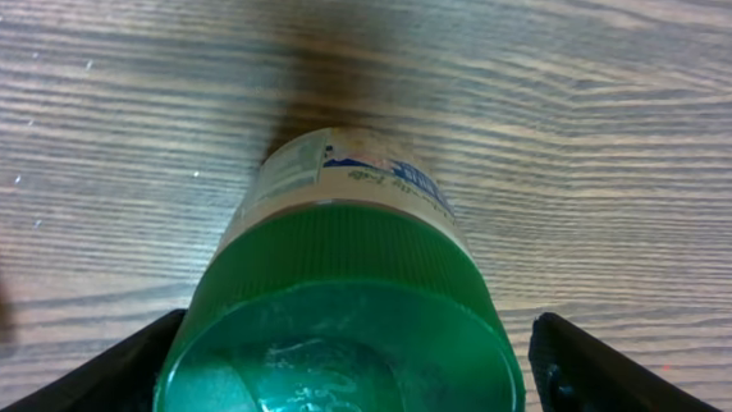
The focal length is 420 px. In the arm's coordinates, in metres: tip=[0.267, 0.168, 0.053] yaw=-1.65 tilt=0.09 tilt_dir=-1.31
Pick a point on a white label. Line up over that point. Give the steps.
White label: pixel (346, 170)
Going straight down, the gripper lands at: (356, 211)
Error right in the image ≈ -0.005 m
Error up in the image ≈ 0.035 m
Image right, in the arm's axes = (cos(yaw), sin(yaw)) = (cos(-1.65), sin(-1.65)) = (-0.079, -0.997)
Image up, in the arm's axes = (-sin(yaw), cos(yaw)) = (0.997, -0.079)
Move = error right * image right + error up * image up = -0.005 * (-0.079, -0.997) + 0.035 * (0.997, -0.079) = (0.035, 0.002) m
New position = tip + move = (0.267, 0.168) + (0.035, 0.002) = (0.302, 0.170) m
Distance to move = sqrt(0.035^2 + 0.002^2) = 0.035 m
Lined up before the move (within 0.02 m)? 0.035 >= 0.02, so no
